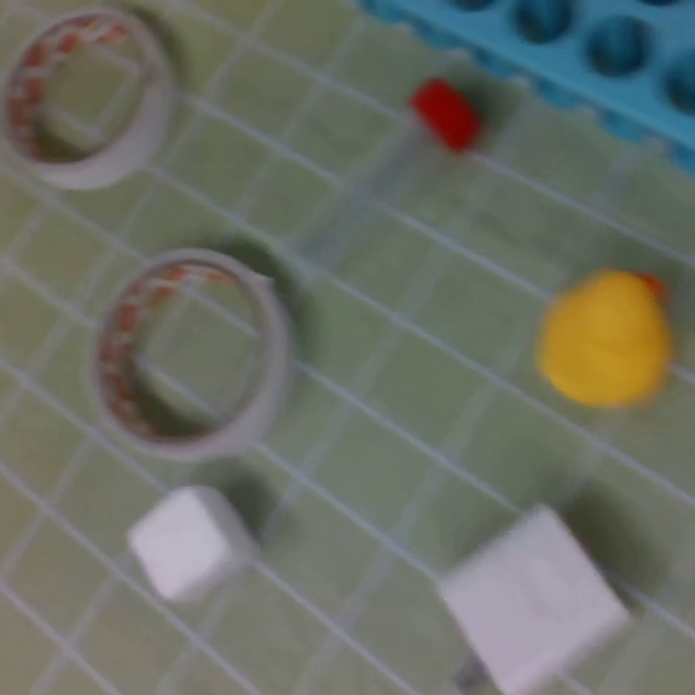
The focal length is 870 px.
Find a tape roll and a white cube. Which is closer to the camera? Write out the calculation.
Tape roll: at (99, 170), depth ≈ 41.9 cm
White cube: at (191, 542), depth ≈ 34.3 cm
Depths: 34.3 < 41.9
Closer: white cube
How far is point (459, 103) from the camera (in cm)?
37.3
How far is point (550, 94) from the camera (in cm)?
37.6
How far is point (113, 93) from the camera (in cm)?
43.8
